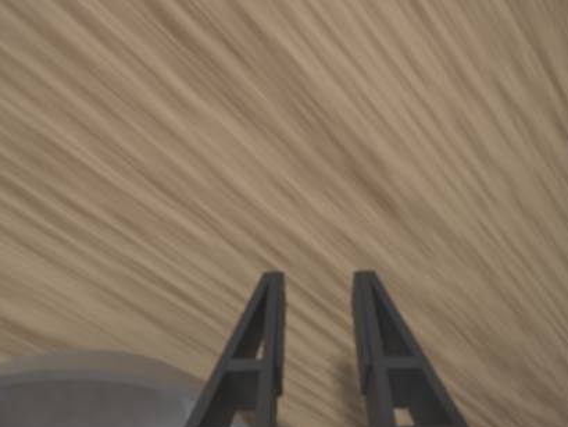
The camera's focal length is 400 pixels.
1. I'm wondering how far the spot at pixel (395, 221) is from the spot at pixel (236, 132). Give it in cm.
6.4
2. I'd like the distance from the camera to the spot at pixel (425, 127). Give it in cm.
12.9
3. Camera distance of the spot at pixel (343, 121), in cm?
12.4
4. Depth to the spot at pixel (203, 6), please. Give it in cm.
10.5
